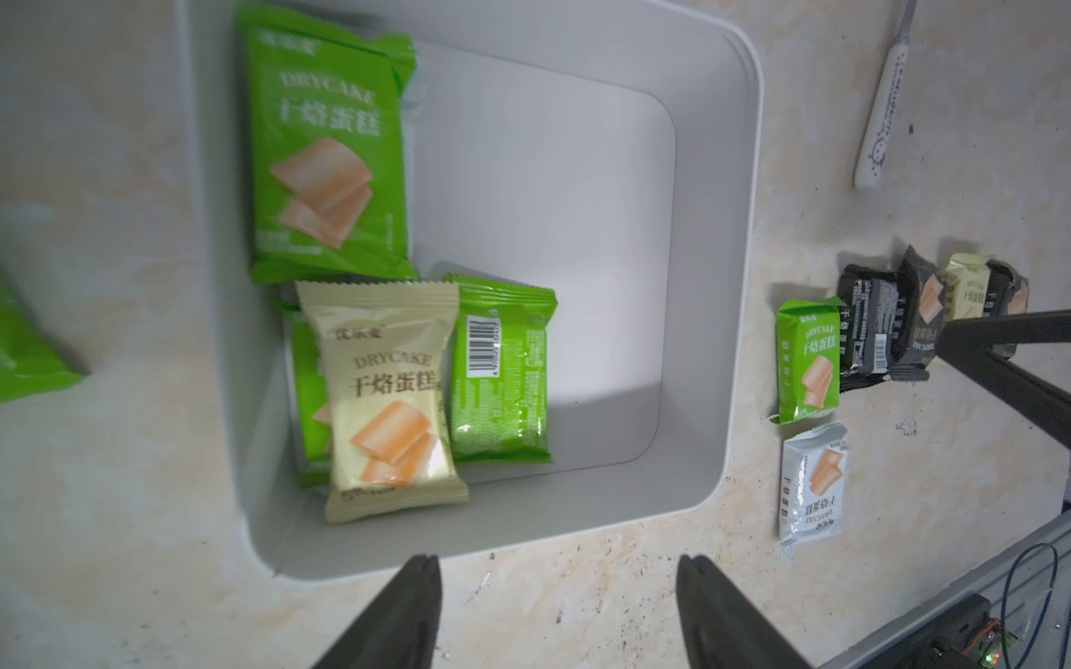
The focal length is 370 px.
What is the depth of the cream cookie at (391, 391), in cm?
13.5
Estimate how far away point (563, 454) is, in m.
0.200
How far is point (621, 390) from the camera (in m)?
0.206
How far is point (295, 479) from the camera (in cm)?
15.2
